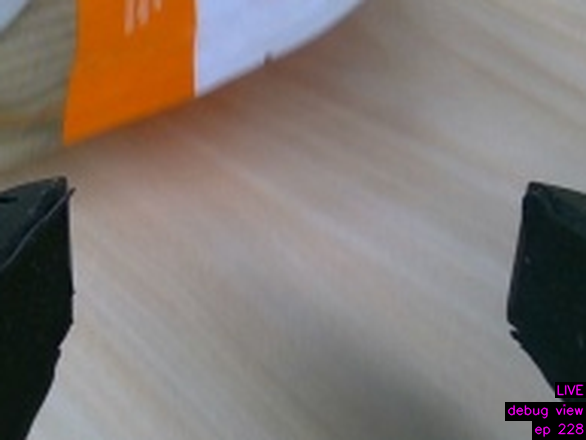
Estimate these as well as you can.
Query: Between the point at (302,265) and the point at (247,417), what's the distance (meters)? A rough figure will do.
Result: Approximately 0.04 meters.
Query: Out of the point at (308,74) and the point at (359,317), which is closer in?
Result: That's the point at (359,317).
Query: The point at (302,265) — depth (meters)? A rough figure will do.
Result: About 0.16 meters from the camera.
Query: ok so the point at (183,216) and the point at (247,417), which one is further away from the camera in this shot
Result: The point at (183,216) sits farther back.
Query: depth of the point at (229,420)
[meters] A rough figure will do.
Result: It's about 0.15 meters away.
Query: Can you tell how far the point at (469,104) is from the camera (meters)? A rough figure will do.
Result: It's roughly 0.18 meters from the lens.
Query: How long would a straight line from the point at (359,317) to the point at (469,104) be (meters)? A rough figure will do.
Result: Just about 0.06 meters.
